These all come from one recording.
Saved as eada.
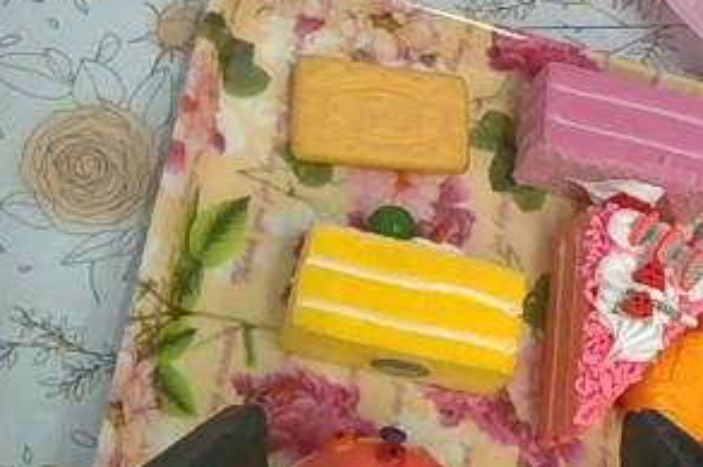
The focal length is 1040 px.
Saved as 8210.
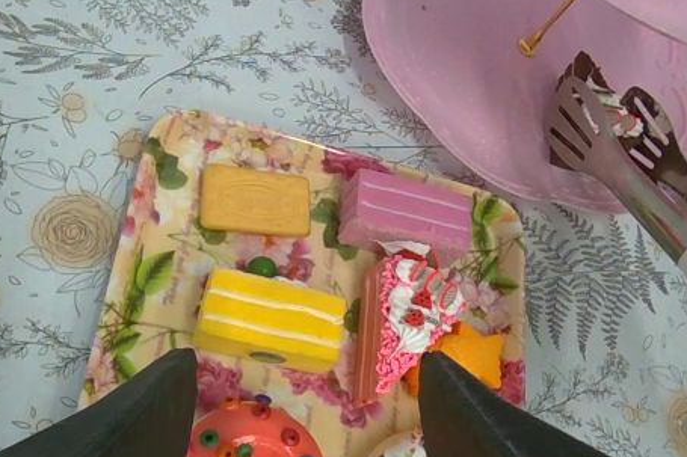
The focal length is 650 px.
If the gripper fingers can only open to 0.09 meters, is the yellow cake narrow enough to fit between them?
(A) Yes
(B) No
(A) Yes
